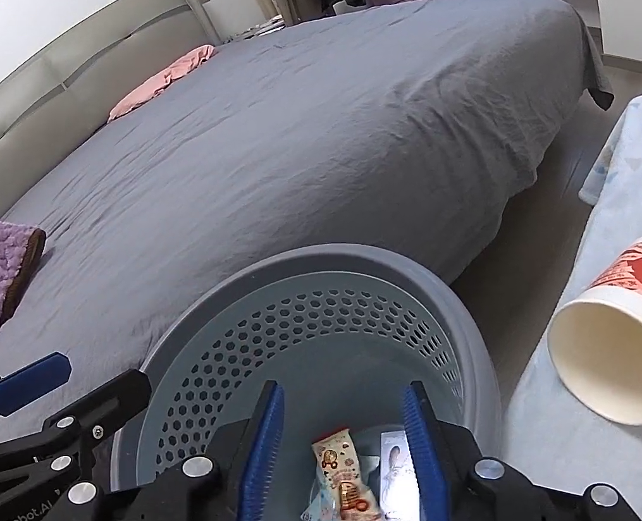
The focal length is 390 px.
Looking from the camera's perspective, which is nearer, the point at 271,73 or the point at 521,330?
the point at 521,330

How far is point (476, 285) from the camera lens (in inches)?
29.52

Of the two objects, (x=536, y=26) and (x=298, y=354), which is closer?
(x=298, y=354)

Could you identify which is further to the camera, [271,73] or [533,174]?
[271,73]

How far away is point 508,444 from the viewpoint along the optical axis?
0.16 metres

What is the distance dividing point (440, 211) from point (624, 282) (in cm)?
37.0

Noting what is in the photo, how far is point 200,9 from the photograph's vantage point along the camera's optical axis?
6.374 ft

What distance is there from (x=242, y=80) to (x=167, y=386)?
0.81 metres

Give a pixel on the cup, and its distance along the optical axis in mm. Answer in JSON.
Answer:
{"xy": [639, 317], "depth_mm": 110}

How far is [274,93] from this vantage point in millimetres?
644

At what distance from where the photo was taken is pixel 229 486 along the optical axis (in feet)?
0.23

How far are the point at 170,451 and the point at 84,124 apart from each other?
2100 millimetres

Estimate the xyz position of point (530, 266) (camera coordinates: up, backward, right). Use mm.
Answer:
(-3, -736, 441)

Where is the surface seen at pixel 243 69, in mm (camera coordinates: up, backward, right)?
(567, -1033, -230)

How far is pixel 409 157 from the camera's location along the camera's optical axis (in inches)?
17.29

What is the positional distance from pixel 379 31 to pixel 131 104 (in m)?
1.45

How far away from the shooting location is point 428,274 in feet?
0.75

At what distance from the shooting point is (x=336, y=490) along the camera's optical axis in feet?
1.18
